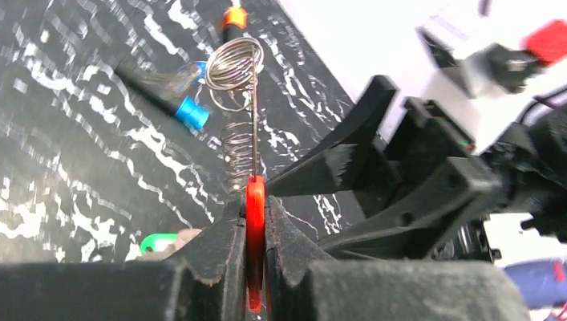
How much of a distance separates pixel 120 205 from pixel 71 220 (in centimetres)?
4.1

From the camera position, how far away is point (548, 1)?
0.516 m

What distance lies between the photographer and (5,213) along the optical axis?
23.6 centimetres

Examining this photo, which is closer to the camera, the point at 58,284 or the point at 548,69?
the point at 58,284

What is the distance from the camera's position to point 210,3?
0.482 m

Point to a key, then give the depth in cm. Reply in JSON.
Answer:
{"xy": [254, 226], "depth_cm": 10.5}

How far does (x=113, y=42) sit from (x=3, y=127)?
143 mm

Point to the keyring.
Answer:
(234, 62)

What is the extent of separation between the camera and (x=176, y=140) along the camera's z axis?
36.2 centimetres

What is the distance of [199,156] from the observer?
0.374 m

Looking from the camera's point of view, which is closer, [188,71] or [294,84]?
[188,71]

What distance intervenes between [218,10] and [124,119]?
246mm

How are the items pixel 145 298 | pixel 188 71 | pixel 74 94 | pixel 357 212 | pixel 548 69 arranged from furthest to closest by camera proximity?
pixel 357 212
pixel 188 71
pixel 74 94
pixel 548 69
pixel 145 298

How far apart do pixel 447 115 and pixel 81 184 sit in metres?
0.280

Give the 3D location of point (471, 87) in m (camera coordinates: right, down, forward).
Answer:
(0.102, -0.039, 0.193)

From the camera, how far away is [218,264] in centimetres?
7.3

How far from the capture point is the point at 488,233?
45.0 cm

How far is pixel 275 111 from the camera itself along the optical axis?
49.4 centimetres

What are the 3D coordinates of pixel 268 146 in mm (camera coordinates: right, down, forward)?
(-21, -18, 456)
